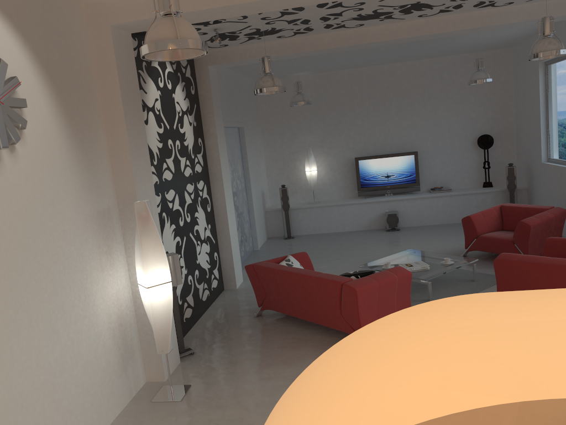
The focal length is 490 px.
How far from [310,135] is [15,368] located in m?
8.84

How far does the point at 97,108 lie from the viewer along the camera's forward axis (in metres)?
4.28

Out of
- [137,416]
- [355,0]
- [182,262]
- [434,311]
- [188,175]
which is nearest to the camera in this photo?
[434,311]

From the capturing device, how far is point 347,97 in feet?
35.7

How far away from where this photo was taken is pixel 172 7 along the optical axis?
2695 millimetres

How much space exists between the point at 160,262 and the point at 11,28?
205 centimetres

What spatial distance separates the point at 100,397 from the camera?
13.0 feet

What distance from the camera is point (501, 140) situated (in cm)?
1054

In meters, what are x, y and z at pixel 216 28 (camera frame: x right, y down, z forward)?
(-0.77, -2.12, 5.65)

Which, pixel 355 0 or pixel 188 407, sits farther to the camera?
pixel 355 0

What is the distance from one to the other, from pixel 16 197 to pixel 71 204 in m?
0.60

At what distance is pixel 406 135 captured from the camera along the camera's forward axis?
35.5 ft

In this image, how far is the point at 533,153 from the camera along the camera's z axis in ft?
31.2

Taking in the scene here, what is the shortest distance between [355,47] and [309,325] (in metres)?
3.83

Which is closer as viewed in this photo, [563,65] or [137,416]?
[137,416]

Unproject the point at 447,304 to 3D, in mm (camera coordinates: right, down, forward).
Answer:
(408, 227, 1217)

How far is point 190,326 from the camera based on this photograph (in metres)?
6.00

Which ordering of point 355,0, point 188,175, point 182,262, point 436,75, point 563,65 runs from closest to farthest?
1. point 355,0
2. point 182,262
3. point 188,175
4. point 563,65
5. point 436,75

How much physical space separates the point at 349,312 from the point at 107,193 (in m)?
2.54

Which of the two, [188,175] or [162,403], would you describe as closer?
[162,403]

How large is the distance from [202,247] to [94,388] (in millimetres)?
2933

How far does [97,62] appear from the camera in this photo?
14.1 feet

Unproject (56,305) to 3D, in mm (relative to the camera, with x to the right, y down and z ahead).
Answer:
(-1624, 664, 3517)
